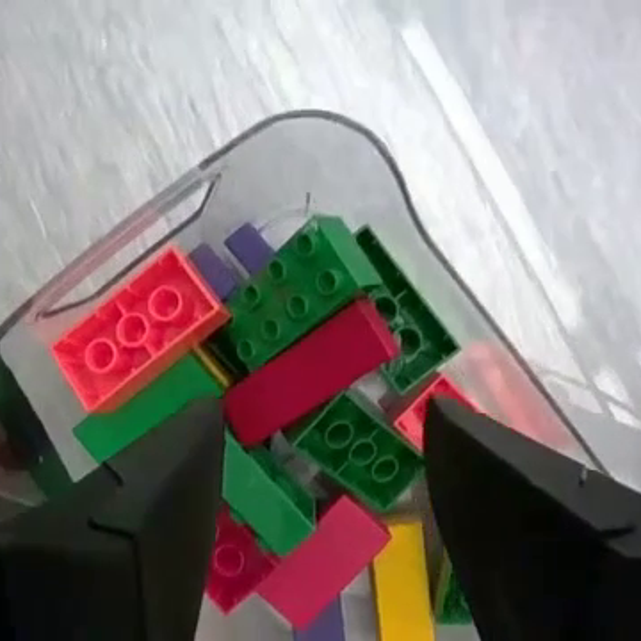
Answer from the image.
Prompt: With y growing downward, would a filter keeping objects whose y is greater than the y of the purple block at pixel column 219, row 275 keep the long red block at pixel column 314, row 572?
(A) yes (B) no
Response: A

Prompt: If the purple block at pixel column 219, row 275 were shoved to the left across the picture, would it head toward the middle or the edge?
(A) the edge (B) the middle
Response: A

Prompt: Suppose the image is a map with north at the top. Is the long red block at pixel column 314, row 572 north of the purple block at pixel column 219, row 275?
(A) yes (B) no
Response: B

